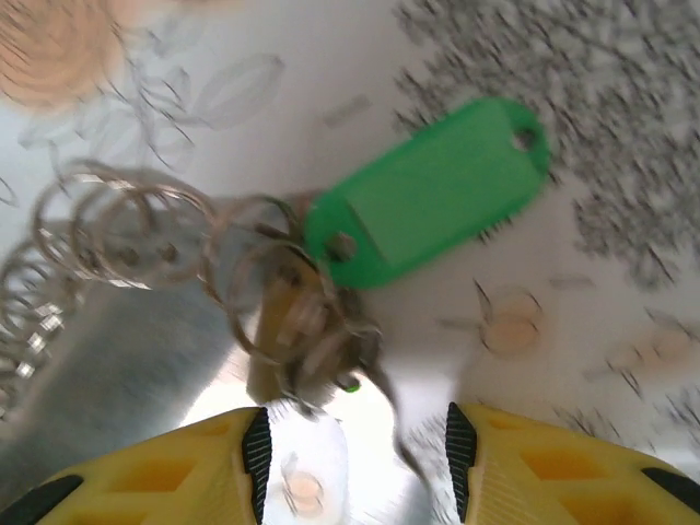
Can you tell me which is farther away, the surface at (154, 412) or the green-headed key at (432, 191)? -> the surface at (154, 412)
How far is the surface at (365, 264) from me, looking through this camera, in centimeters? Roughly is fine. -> approx. 9cm
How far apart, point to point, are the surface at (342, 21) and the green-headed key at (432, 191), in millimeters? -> approx. 35mm
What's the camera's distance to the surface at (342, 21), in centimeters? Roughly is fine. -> approx. 8cm
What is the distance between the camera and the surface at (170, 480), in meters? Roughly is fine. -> approx. 0.07m
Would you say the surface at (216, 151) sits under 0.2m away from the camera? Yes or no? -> yes
